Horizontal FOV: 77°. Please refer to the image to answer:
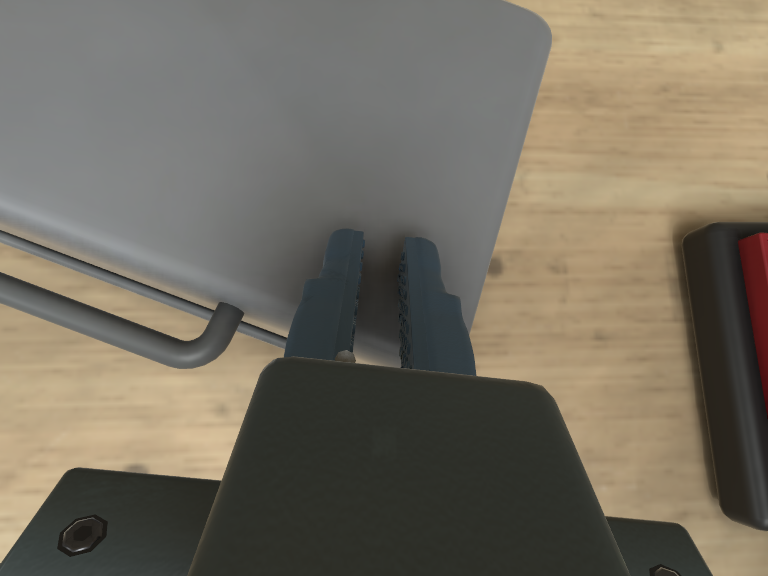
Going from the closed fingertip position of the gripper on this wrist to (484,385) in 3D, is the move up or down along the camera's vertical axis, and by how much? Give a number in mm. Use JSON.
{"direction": "down", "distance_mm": 21}

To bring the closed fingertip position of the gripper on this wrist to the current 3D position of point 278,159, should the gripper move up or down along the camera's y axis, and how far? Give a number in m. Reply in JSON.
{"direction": "up", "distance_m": 0.038}

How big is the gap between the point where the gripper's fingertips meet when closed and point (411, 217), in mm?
24

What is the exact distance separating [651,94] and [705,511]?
0.25 meters

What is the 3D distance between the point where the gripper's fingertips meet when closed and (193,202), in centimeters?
7.0

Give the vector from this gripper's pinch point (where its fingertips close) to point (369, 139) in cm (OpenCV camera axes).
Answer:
(-0.5, -4.8, 2.5)

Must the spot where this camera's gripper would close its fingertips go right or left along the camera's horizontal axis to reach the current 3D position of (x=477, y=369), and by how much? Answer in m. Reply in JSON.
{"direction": "right", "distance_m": 0.053}

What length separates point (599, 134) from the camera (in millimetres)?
305

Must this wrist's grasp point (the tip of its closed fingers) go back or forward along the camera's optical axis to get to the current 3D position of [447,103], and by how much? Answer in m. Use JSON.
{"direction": "forward", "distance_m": 0.038}

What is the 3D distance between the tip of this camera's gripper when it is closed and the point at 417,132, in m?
0.06

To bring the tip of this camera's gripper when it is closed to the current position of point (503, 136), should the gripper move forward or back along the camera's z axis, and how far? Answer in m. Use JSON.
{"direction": "forward", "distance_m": 0.035}

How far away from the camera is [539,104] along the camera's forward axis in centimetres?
30.6

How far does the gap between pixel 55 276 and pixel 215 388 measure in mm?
107

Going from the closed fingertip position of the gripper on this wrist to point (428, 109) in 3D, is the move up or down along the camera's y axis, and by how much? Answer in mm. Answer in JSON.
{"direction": "up", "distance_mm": 64}

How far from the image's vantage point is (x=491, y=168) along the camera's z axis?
0.20m

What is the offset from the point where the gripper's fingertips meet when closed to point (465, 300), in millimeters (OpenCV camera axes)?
(30, 16, 6)

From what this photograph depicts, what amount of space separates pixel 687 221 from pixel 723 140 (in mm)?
64

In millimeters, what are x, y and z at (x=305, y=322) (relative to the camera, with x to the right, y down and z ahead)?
(-18, 8, 111)

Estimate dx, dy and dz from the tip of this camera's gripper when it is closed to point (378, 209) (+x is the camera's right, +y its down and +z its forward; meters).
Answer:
(-0.001, -0.018, 0.014)

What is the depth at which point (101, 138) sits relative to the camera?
177 millimetres
